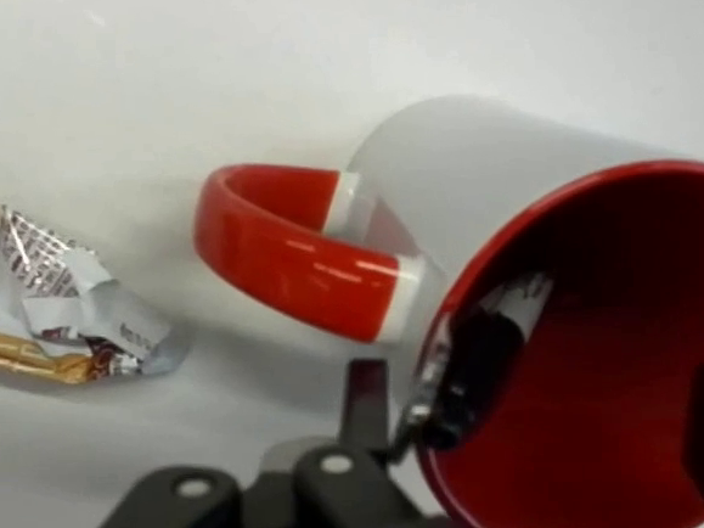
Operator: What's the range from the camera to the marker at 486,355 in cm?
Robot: approx. 17.7cm
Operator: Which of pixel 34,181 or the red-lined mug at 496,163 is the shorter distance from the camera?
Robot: the red-lined mug at 496,163
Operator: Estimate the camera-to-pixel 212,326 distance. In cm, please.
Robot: approx. 27.0cm
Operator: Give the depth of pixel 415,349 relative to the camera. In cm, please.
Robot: approx. 16.8cm
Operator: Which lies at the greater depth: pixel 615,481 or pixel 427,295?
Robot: pixel 615,481
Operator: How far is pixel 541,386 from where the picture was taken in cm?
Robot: approx. 22.7cm
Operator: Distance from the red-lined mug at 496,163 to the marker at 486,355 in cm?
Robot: approx. 4.2cm
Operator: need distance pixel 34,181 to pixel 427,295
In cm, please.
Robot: approx. 12.8cm
